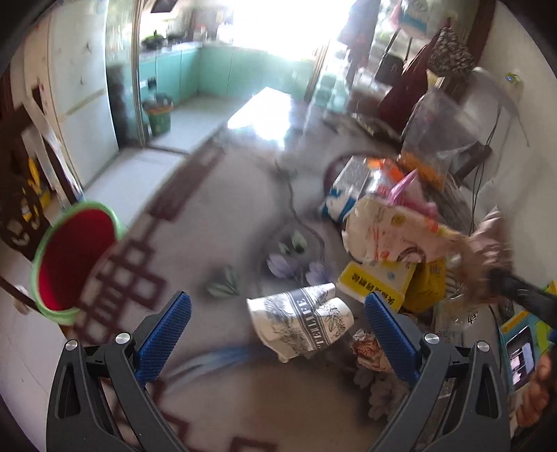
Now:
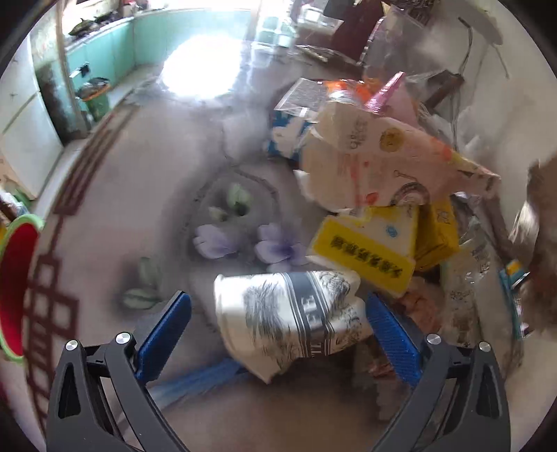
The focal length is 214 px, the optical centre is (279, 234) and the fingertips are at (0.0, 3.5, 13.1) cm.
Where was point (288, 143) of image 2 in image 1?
[336, 211]
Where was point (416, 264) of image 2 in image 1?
[406, 299]
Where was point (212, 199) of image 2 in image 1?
[281, 238]
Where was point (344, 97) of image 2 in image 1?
[380, 178]
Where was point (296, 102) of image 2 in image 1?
[346, 179]
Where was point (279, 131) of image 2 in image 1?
[331, 200]
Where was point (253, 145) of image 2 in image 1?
[312, 206]
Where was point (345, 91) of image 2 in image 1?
[382, 171]
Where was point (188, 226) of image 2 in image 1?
[262, 251]
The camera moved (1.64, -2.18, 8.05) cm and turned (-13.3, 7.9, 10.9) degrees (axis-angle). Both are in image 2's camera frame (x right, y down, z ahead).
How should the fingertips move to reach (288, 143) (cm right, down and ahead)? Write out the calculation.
Same point in image 1: (336, 211)
Lens distortion: small
With the camera's turn undone = (336, 211) rotated by (13.3, -7.9, -10.9) degrees = (297, 152)
Shift in x = 297 - 288 = 9 px, too small to triangulate
Depth by eye ≈ 17.8 cm
Right of the camera ≈ 0.9 cm
Down from the camera ≈ -8.1 cm
From the fingertips = (right, down, depth) - fingertips = (0.9, -8.1, 17.8) - (0.0, 3.5, 13.1) = (0.9, -11.6, 4.7) cm
Is that point where the fingertips would close? no
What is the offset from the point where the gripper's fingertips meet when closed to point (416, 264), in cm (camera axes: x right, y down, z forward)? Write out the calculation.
Same point in image 1: (406, 299)
Lens distortion: too large to triangulate
Depth by eye ≈ 15.5 cm
Right of the camera ≈ 11.8 cm
Down from the camera ≈ 2.6 cm
From the fingertips = (right, down, depth) - fingertips = (11.8, 2.6, 15.5) - (0.0, 3.5, 13.1) = (11.8, -0.9, 2.4) cm
Is that point where the fingertips would close? no
